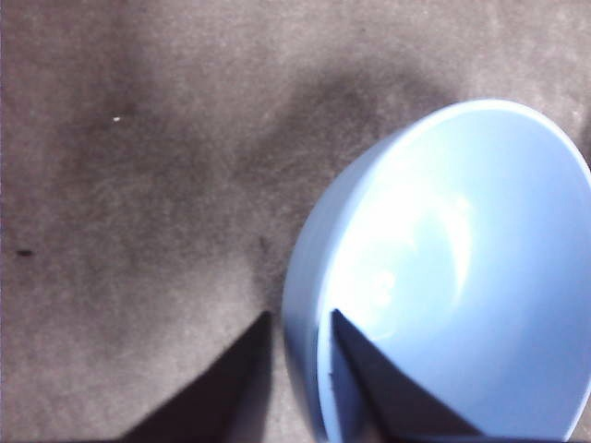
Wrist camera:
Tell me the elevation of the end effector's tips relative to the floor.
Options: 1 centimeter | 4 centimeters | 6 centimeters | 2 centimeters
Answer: 4 centimeters
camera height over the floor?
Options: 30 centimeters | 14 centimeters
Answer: 14 centimeters
